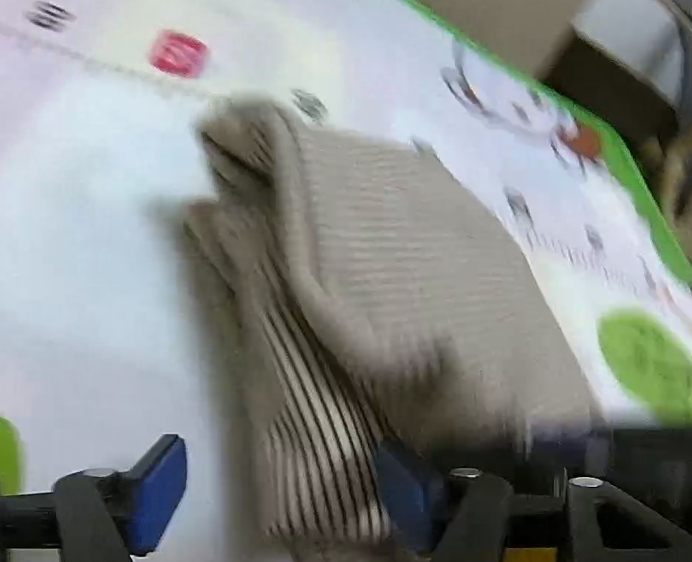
> When you look at this photo, can you tell me which of the two, the surface at [0, 250] or the surface at [79, 525], is positioned farther away from the camera that took it?
A: the surface at [79, 525]
B: the surface at [0, 250]
B
> In this picture, how far from the camera is the surface at [10, 270]?
A: 20 cm
B: 60 cm
C: 34 cm
A
> Work out how far the surface at [198, 361] is from the camera's viewpoint.
A: 22 cm
B: 14 cm
A
> Is the surface at [17, 87] further back in the scene than the surface at [181, 407]?
A: No
B: Yes
B
